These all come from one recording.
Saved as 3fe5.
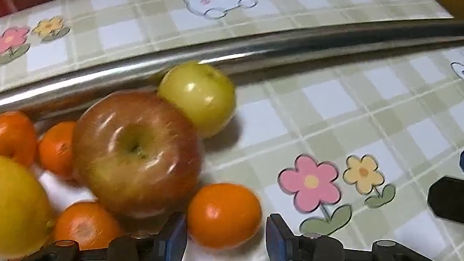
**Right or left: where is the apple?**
Left

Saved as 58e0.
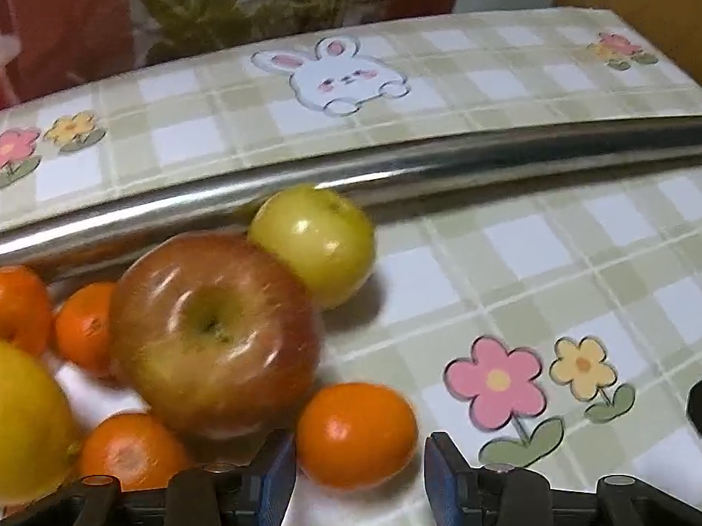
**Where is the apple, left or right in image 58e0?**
Left

